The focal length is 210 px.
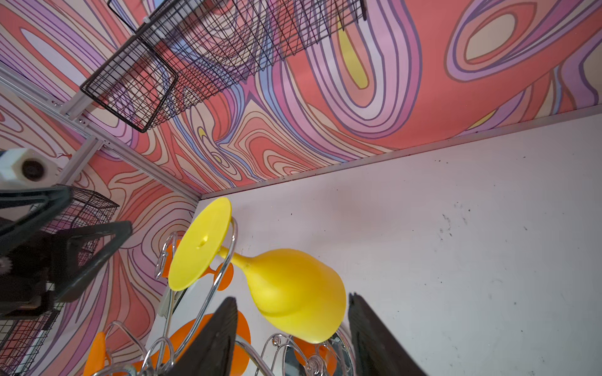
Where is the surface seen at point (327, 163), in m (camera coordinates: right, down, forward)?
(0.115, -0.068, 0.628)

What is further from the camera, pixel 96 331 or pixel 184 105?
pixel 96 331

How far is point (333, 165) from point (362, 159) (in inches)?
3.29

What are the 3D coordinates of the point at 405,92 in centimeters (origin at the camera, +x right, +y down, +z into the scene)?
(23.6, -18.1, 42.5)

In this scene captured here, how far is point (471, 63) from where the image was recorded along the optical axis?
0.364 metres

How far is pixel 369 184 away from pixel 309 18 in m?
0.345

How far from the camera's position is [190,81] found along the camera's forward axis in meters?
0.490

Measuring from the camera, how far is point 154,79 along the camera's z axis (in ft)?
1.626

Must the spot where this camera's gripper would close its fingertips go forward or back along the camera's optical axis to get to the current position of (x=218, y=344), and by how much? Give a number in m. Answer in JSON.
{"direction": "back", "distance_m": 0.023}

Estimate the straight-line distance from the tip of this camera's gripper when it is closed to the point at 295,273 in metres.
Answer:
0.146

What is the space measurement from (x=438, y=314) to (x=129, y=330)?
2.740 ft

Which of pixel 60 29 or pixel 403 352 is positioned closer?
pixel 403 352

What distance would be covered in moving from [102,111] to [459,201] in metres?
0.908

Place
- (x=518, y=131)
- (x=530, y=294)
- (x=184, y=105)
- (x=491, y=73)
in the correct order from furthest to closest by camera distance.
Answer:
(x=184, y=105) > (x=518, y=131) > (x=491, y=73) > (x=530, y=294)

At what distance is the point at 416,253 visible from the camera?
394 millimetres

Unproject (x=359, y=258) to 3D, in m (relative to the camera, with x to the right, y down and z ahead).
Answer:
(0.148, 0.139, 0.442)

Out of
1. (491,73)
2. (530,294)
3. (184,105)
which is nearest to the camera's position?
(530,294)

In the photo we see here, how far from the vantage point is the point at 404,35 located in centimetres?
35.1

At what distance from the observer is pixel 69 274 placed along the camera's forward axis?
0.642 feet

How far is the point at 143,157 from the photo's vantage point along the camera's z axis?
0.755 meters

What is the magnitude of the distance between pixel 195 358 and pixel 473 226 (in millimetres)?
471

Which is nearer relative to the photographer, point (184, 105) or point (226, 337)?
point (226, 337)

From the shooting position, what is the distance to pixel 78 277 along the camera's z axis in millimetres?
194

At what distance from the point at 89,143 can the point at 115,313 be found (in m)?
0.487

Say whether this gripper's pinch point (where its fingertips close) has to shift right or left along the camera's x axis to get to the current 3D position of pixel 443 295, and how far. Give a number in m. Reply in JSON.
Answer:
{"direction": "right", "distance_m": 0.256}

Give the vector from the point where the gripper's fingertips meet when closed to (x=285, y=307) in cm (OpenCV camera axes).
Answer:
(-0.2, 6.9, 13.0)

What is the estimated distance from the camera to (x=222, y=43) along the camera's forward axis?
0.410 metres
